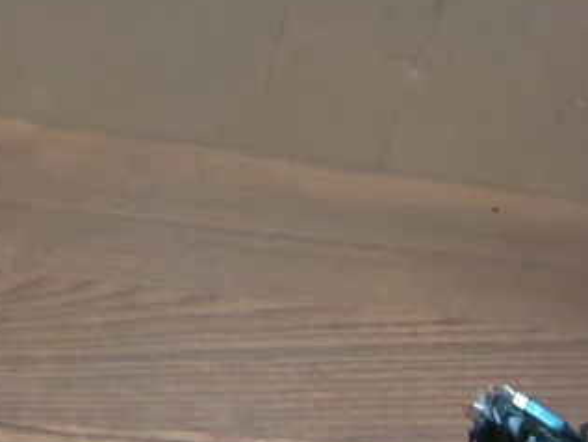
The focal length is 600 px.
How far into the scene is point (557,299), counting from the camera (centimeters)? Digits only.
53
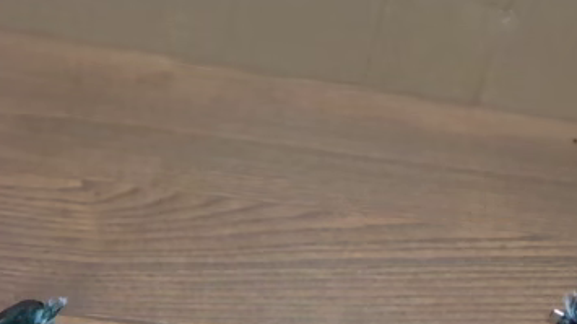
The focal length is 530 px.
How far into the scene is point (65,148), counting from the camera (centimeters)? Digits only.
42
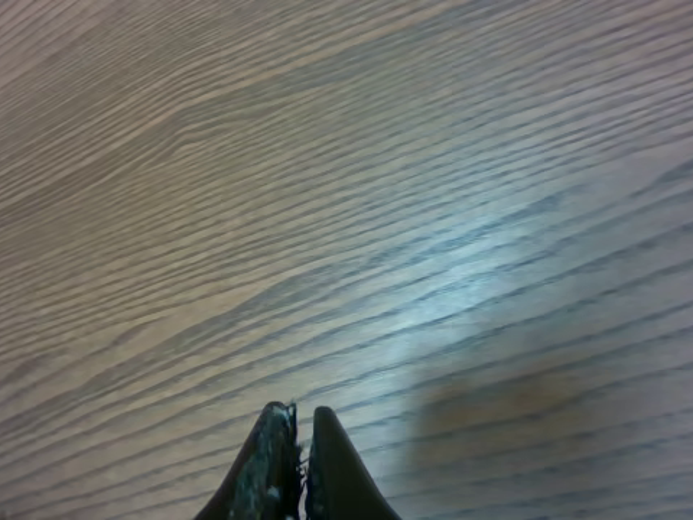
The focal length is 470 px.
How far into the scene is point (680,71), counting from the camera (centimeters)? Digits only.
17
